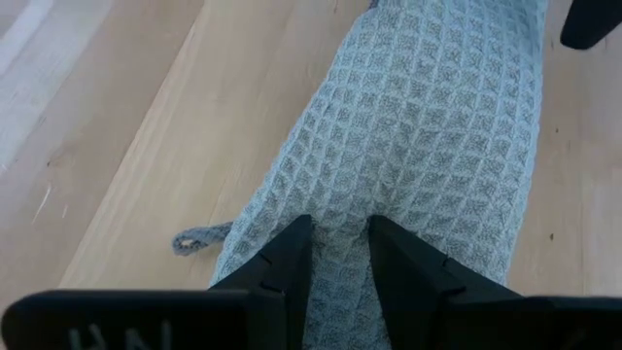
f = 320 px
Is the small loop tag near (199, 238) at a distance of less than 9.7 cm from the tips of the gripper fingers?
yes
